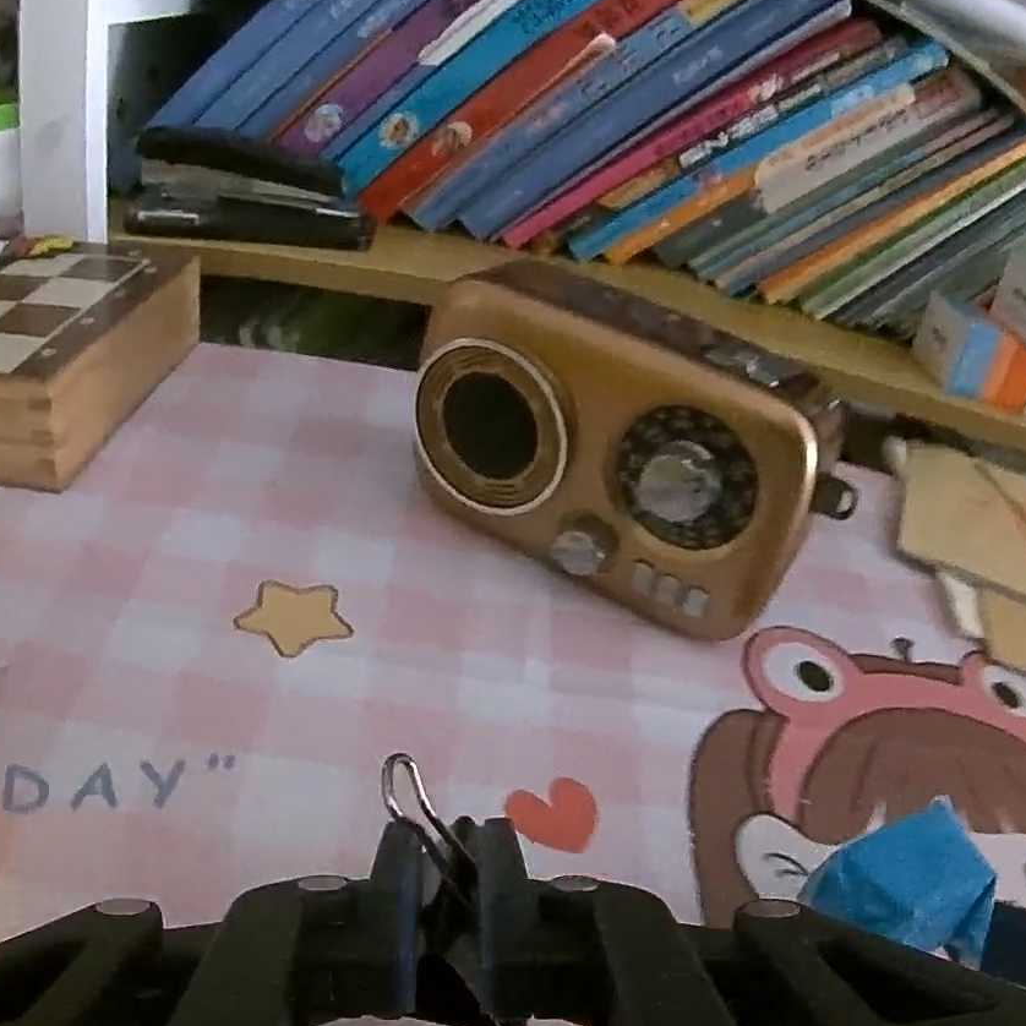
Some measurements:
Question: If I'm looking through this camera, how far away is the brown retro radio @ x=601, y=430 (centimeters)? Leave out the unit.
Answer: 27.2

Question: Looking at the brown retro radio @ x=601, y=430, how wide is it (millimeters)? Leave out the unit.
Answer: 90

